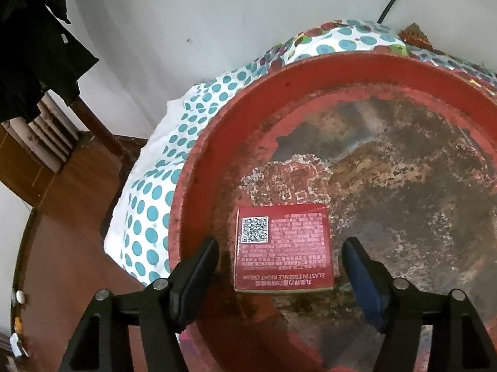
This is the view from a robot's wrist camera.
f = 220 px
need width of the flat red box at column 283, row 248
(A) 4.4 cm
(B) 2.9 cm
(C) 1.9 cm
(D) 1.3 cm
(A)
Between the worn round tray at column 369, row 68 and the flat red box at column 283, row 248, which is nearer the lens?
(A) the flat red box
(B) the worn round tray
(A)
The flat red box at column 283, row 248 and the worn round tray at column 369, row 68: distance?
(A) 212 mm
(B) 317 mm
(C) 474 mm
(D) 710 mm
(A)
